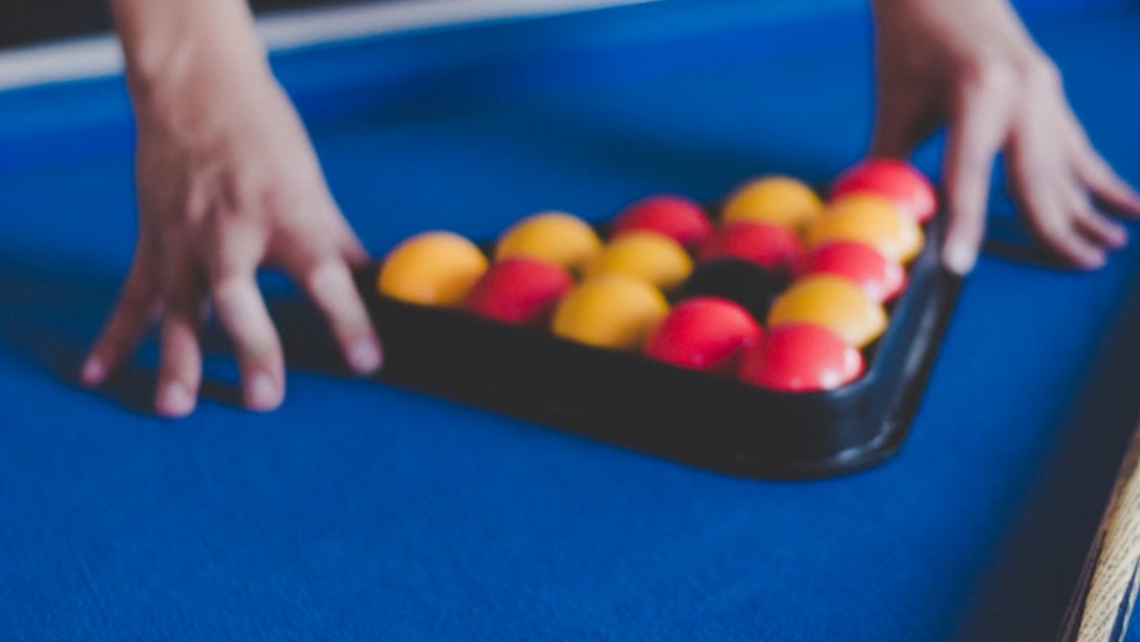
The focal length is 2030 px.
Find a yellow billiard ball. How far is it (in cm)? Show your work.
Location: (610, 312)
Endpoints: (551, 320), (666, 305)
Apparent size = sqrt((666 - 551)^2 + (320 - 305)^2) = 116 px
Actual size ≈ 5.0 cm
Depth = focal length * actual size / apparent size = 2030 * 5.0 / 116 = 87.5 cm
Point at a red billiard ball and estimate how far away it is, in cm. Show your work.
Location: (801, 359)
Endpoints: (739, 362), (863, 359)
Apparent size = sqrt((863 - 739)^2 + (362 - 359)^2) = 124 px
Actual size ≈ 5.0 cm
Depth = focal length * actual size / apparent size = 2030 * 5.0 / 124 = 81.9 cm
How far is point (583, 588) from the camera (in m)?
0.757
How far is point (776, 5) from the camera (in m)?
1.153
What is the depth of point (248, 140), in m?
0.888
